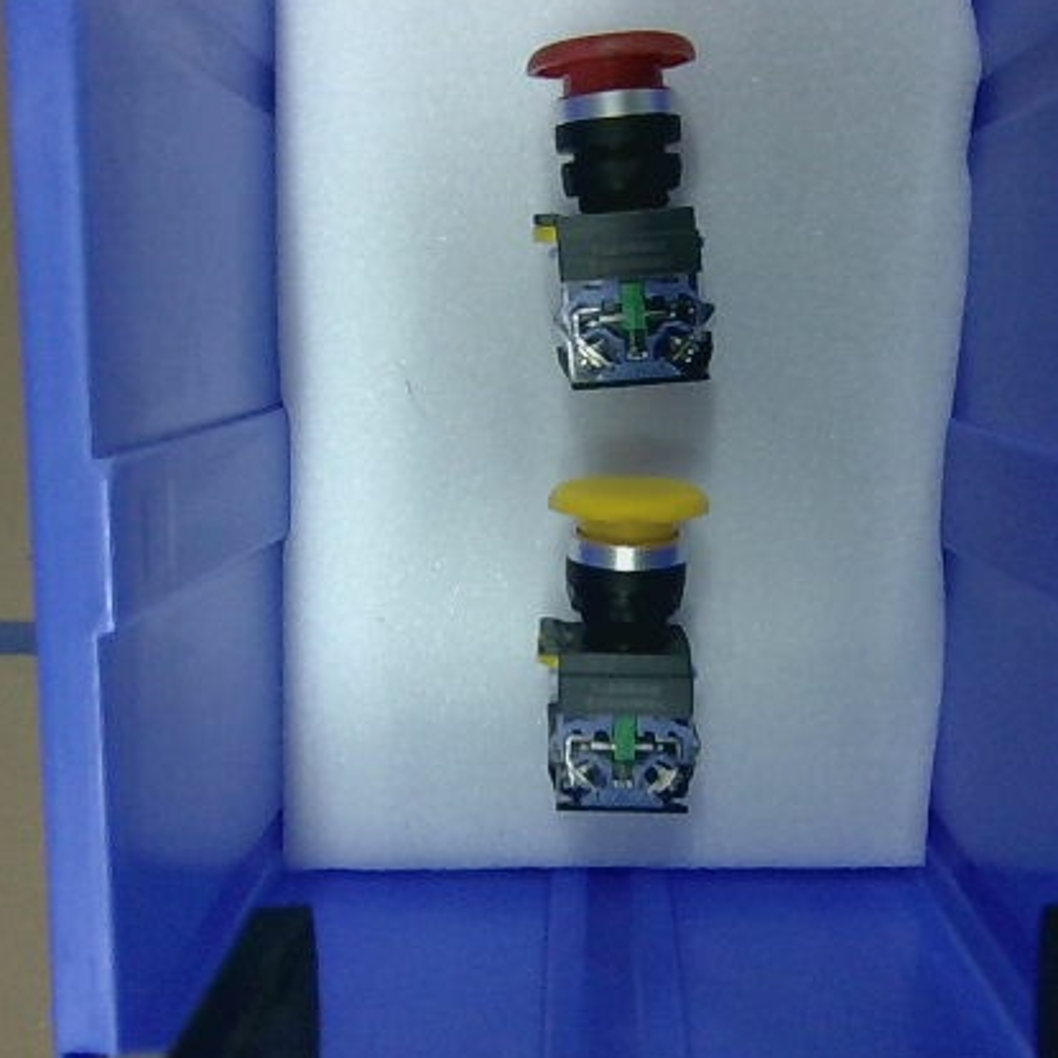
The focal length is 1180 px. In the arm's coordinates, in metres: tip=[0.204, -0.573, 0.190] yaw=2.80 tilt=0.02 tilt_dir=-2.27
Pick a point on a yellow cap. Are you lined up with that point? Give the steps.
Yellow cap: at (625, 511)
Spot straight below the gripper: (649, 697)
Error right in the picture: about -0.005 m
Error up in the picture: about 0.044 m
Picture right, in the arm's axes = (cos(yaw), sin(yaw)) = (cos(2.80), sin(2.80)) = (-0.942, 0.335)
Picture up, in the arm's axes = (-sin(yaw), cos(yaw)) = (-0.335, -0.942)
Move = error right * picture right + error up * picture up = -0.005 * (-0.942, 0.335) + 0.044 * (-0.335, -0.942) = (-0.010, -0.043) m
Target = tip + move = (0.204, -0.573) + (-0.010, -0.043) = (0.194, -0.616) m
Distance to move = sqrt((-0.010)^2 + (-0.043)^2) = 0.044 m
Lined up (within 0.02 m)? 0.044 >= 0.02, so no
